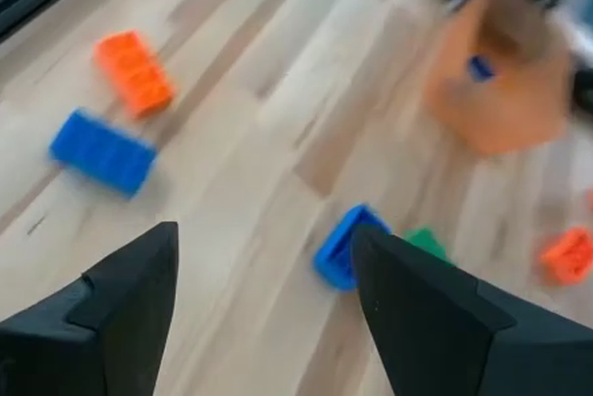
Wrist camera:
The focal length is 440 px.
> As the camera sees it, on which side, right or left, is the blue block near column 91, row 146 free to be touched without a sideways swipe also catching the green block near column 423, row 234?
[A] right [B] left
B
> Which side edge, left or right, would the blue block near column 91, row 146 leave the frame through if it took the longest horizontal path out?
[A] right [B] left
A
